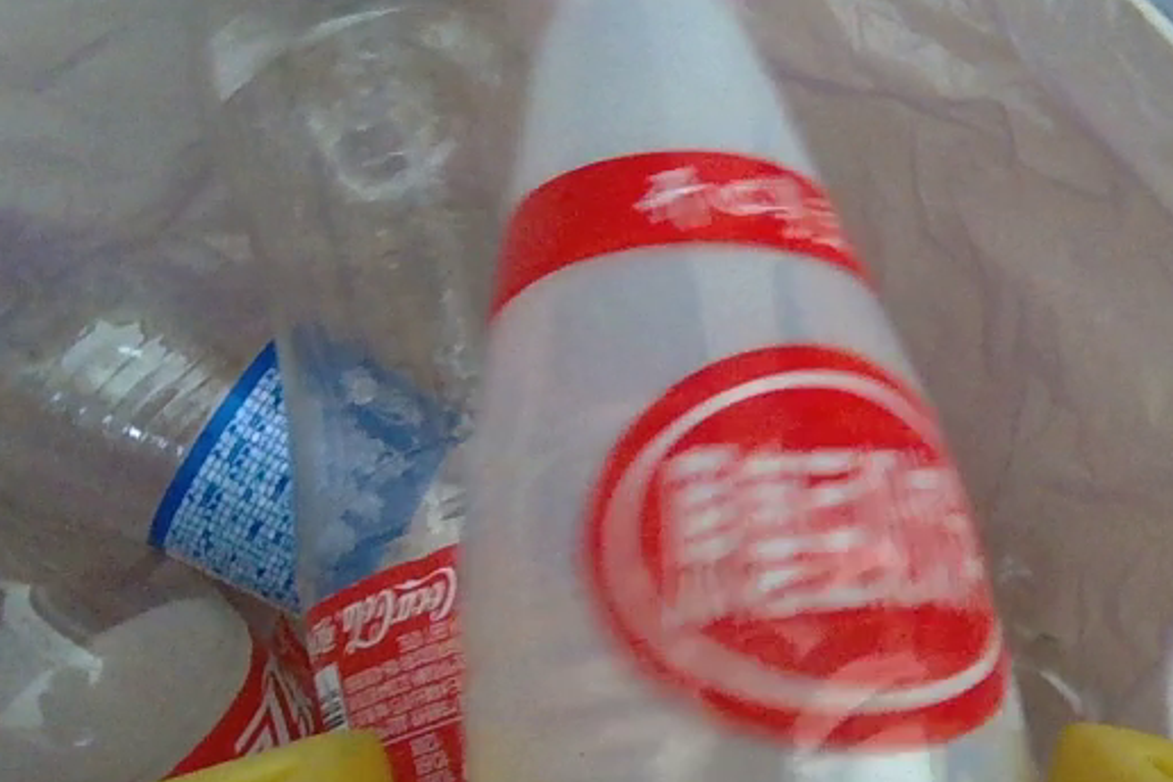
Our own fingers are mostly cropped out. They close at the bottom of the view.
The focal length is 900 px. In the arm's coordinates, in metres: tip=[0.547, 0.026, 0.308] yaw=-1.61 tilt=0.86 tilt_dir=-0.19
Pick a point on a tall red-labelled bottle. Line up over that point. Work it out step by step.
Tall red-labelled bottle: at (746, 558)
Where the gripper would land: (718, 774)
Error right in the image ~ -0.003 m
Error up in the image ~ 0.015 m
Image right, in the arm's axes = (cos(yaw), sin(yaw)) = (cos(-1.61), sin(-1.61)) = (-0.039, -0.999)
Image up, in the arm's axes = (-sin(yaw), cos(yaw)) = (0.999, -0.039)
Move = error right * image right + error up * image up = -0.003 * (-0.039, -0.999) + 0.015 * (0.999, -0.039) = (0.015, 0.002) m
Goal = tip + move = (0.547, 0.026) + (0.015, 0.002) = (0.562, 0.028) m
Length of the move = sqrt(0.015**2 + 0.002**2) = 0.015 m
Already lined up (within 0.02 m)? 0.015 < 0.02, so yes
